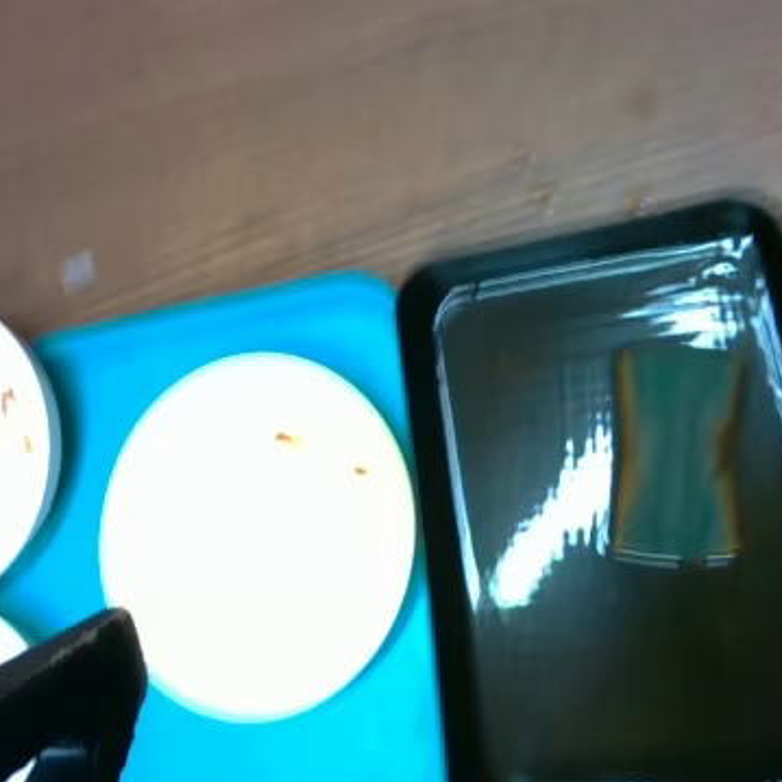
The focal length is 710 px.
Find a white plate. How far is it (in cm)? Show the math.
Position in the image: (258, 515)
Opposite edges: (258, 353), (258, 719)
Apparent size = 719 − 353 = 366 px
Real size ≈ 19.2 cm
Distance from the camera = focal length × real size ÷ apparent size = 710 × 19.2 ÷ 366 = 37.2 cm
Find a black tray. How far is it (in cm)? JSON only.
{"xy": [626, 665], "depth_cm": 33.2}
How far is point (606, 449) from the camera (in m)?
0.349
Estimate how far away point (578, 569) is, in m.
0.344
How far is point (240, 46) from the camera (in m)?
0.453
